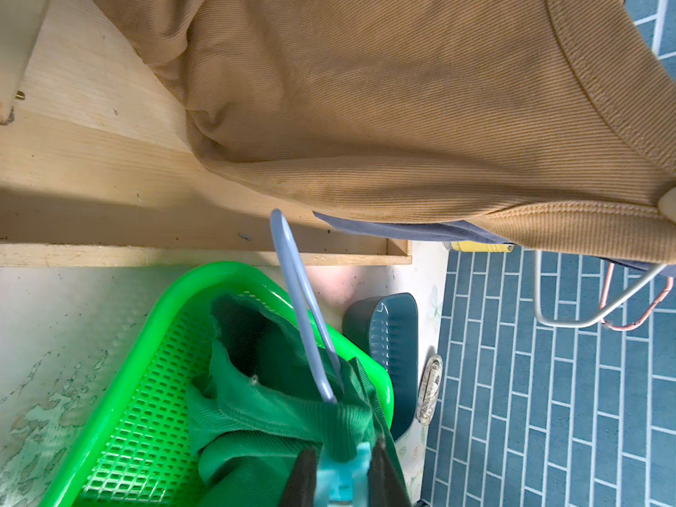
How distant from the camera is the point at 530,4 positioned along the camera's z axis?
0.172 metres

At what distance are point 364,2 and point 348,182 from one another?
0.371 ft

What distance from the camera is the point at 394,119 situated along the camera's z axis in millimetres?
222

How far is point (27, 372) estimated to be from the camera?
0.245 meters

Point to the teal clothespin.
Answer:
(343, 488)

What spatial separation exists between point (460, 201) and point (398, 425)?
546mm

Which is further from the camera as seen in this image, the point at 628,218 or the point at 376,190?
the point at 376,190

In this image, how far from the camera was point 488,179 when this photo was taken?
0.193 m

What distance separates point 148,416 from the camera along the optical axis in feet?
0.996

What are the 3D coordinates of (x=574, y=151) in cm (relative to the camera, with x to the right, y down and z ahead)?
(12.4, -5.0, 16.9)

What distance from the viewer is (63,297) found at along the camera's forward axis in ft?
0.863

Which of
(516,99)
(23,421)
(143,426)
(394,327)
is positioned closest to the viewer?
(516,99)

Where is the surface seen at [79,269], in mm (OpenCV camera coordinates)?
(-217, 13, 271)

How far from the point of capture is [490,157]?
195 millimetres

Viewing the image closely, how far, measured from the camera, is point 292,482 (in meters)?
0.074

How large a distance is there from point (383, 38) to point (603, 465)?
0.873 metres

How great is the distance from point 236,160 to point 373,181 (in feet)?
0.516

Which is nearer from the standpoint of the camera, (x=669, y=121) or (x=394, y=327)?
(x=669, y=121)
